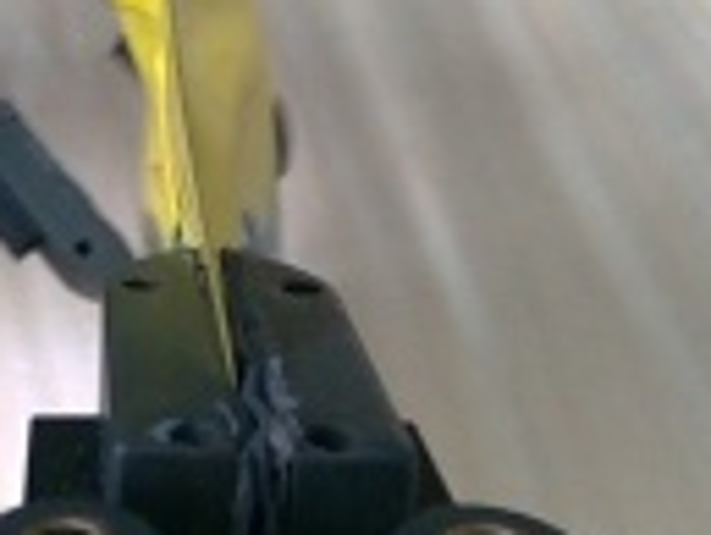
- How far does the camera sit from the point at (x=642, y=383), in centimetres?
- 26.0 centimetres.
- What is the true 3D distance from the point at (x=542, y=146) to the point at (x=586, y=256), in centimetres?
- 2.9 centimetres.
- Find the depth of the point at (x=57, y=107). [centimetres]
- 34.8 centimetres.
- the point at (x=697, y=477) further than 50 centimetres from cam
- No.
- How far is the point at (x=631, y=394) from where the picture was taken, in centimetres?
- 26.0 centimetres.
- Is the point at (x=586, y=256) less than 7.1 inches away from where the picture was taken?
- No.
